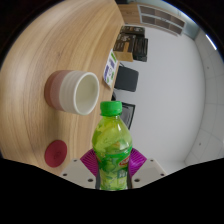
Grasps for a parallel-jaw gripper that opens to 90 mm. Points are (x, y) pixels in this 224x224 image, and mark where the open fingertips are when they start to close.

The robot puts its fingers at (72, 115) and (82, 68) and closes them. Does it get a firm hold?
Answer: Yes

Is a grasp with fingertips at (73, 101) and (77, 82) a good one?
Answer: No

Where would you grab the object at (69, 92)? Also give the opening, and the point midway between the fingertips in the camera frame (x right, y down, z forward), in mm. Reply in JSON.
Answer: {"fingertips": [[71, 116], [81, 67]], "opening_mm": 90, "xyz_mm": [-66, -35, 142]}

